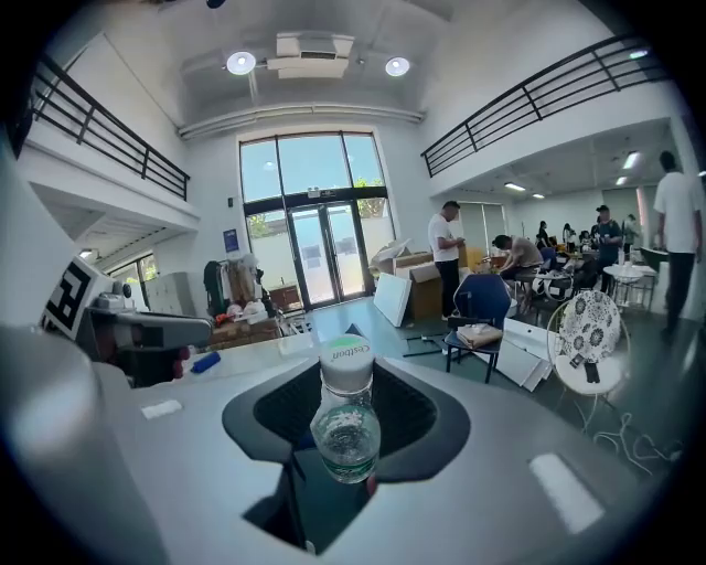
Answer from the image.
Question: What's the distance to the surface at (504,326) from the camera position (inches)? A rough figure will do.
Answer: approx. 37 inches

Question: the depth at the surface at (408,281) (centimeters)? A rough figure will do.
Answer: approx. 213 centimeters

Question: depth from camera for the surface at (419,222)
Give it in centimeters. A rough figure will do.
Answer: approx. 384 centimeters

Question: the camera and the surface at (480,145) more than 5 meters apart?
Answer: no

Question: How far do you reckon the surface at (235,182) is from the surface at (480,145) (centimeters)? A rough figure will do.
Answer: approx. 501 centimeters

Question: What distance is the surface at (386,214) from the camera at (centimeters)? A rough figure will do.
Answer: approx. 394 centimeters

